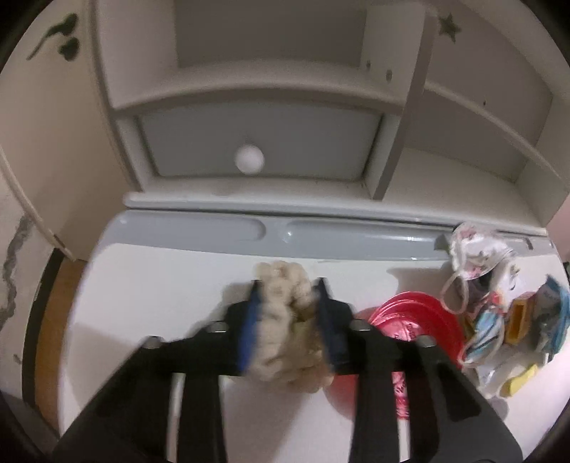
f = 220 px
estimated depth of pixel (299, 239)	176 mm
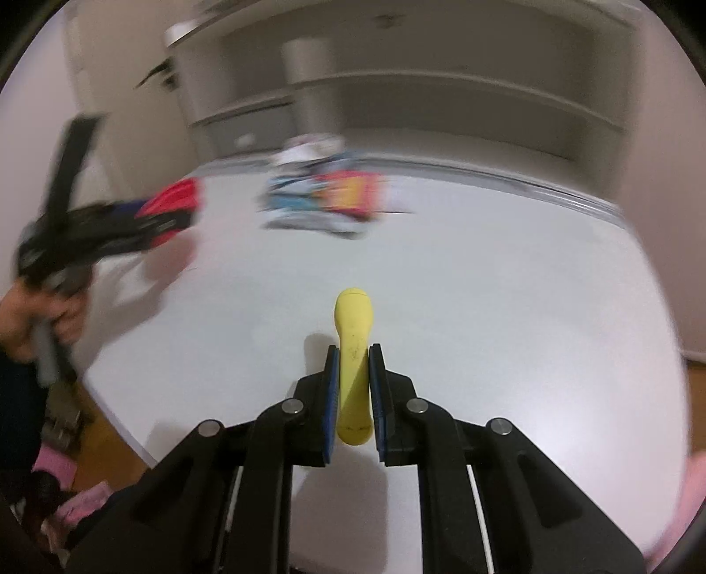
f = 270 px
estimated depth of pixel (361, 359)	114 mm
